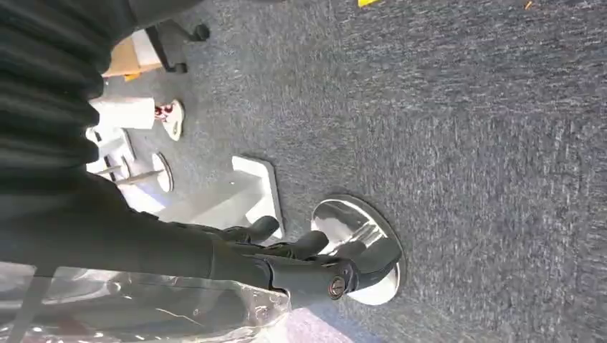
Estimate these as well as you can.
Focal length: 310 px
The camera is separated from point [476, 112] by 49.9cm.
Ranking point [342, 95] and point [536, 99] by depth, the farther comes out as point [342, 95].
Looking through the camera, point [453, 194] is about 57.0cm away.
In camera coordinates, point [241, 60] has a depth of 91.9cm.
